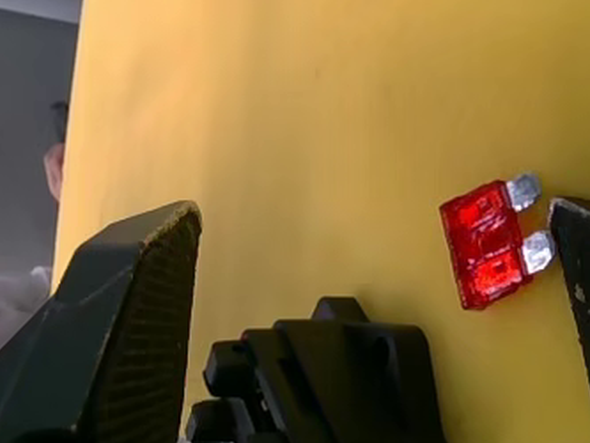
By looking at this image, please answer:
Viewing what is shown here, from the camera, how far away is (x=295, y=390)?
122mm

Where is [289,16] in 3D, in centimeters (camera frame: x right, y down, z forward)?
(-0.1, -5.6, 18.7)

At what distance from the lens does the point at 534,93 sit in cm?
10.7

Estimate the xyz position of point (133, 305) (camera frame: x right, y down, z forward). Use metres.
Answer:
(-0.016, 0.008, 0.071)

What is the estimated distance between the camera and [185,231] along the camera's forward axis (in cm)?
9.6

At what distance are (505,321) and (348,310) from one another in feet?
0.138

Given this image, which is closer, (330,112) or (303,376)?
(303,376)

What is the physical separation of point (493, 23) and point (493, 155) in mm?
23

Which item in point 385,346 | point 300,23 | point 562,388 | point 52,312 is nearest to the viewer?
point 52,312

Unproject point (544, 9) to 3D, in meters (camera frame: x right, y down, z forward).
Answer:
(0.039, -0.033, 0.106)

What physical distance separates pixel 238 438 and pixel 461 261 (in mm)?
51

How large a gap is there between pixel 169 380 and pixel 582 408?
5.2 centimetres

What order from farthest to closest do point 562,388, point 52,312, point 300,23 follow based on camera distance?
point 300,23, point 562,388, point 52,312

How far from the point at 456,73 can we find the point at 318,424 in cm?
6.5

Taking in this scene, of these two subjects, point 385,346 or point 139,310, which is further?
point 385,346

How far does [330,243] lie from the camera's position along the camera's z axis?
0.160 meters

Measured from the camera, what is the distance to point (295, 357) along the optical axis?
127 millimetres

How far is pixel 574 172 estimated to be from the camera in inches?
3.84

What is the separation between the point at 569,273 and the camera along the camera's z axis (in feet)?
0.328

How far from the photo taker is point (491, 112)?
115 millimetres

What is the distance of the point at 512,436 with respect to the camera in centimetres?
10.6

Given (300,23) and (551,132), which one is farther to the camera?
(300,23)
